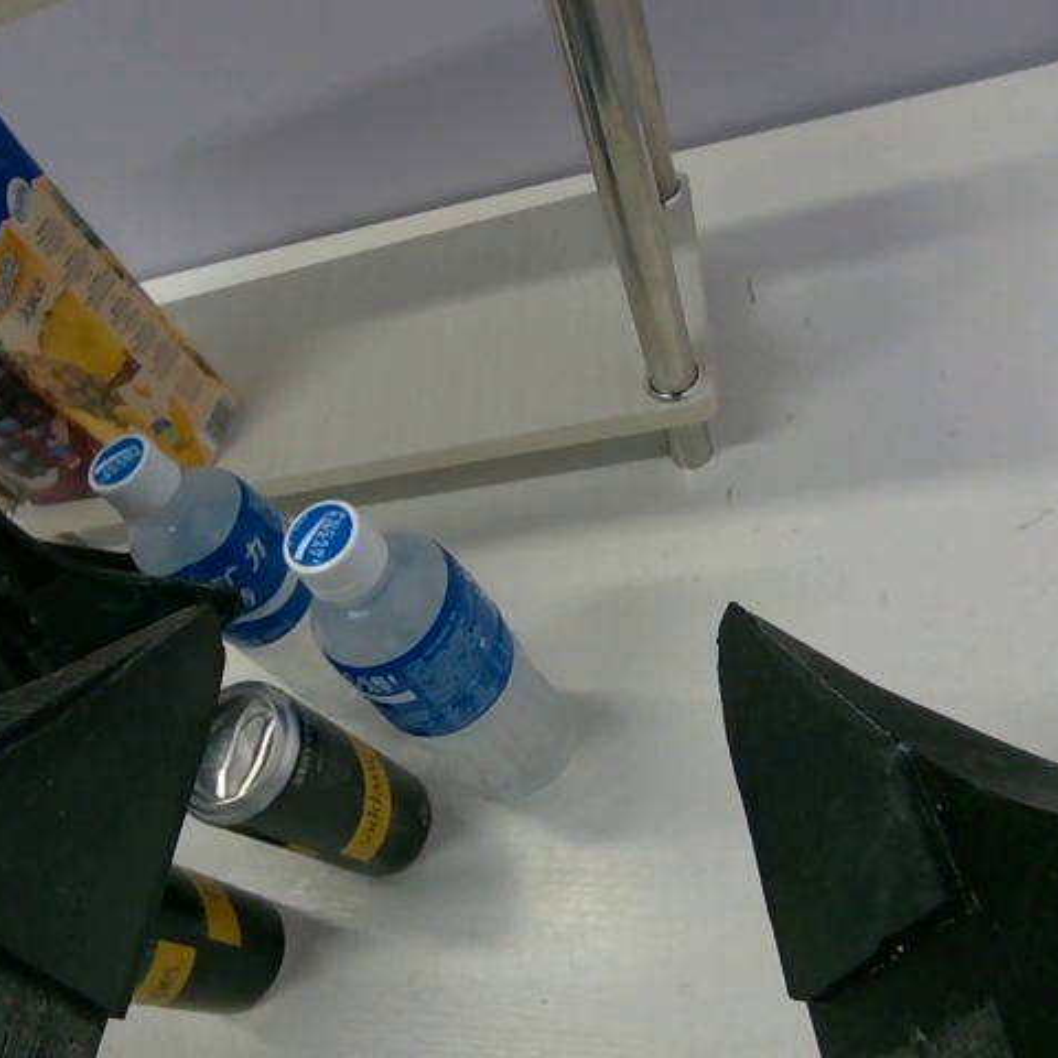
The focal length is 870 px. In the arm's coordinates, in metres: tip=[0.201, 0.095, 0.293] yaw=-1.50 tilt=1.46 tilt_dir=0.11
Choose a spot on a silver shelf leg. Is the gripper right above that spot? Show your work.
Silver shelf leg: pixel (622, 144)
Where the gripper would land: (711, 913)
Error right in the image: about 0.027 m (measured parallel to the ground, though from here the point appears left of the landing spot)
Error up in the image: about 0.246 m
Image right, in the arm's axes = (cos(yaw), sin(yaw)) = (cos(-1.50), sin(-1.50)) = (0.071, -0.997)
Image up, in the arm's axes = (-sin(yaw), cos(yaw)) = (0.997, 0.071)
Move = error right * image right + error up * image up = 0.027 * (0.071, -0.997) + 0.246 * (0.997, 0.071) = (0.247, -0.009) m
Target = tip + move = (0.201, 0.095) + (0.247, -0.009) = (0.448, 0.086) m
Length of the move = sqrt(0.247^2 + (-0.009)^2) = 0.247 m
Lined up (within 0.02 m)? 0.247 >= 0.02, so no
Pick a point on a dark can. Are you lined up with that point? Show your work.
Dark can: pixel (285, 781)
Where the gripper would land: (711, 913)
Error right in the image: about -0.136 m
Error up in the image: about 0.032 m
Image right, in the arm's axes = (cos(yaw), sin(yaw)) = (cos(-1.50), sin(-1.50)) = (0.071, -0.997)
Image up, in the arm's axes = (-sin(yaw), cos(yaw)) = (0.997, 0.071)
Move = error right * image right + error up * image up = -0.136 * (0.071, -0.997) + 0.032 * (0.997, 0.071) = (0.022, 0.138) m
Target = tip + move = (0.201, 0.095) + (0.022, 0.138) = (0.223, 0.233) m
Length of the move = sqrt(0.022^2 + 0.138^2) = 0.140 m
Lined up (within 0.02 m)? 0.140 >= 0.02, so no
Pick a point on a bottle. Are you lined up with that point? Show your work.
Bottle: pixel (406, 627)
Where the gripper would land: (711, 913)
Error right in the image: about -0.076 m
Error up in the image: about 0.074 m
Image right, in the arm's axes = (cos(yaw), sin(yaw)) = (cos(-1.50), sin(-1.50)) = (0.071, -0.997)
Image up, in the arm's axes = (-sin(yaw), cos(yaw)) = (0.997, 0.071)
Move = error right * image right + error up * image up = -0.076 * (0.071, -0.997) + 0.074 * (0.997, 0.071) = (0.068, 0.081) m
Target = tip + move = (0.201, 0.095) + (0.068, 0.081) = (0.269, 0.176) m
Length of the move = sqrt(0.068^2 + 0.081^2) = 0.106 m
Lined up (within 0.02 m)? 0.106 >= 0.02, so no
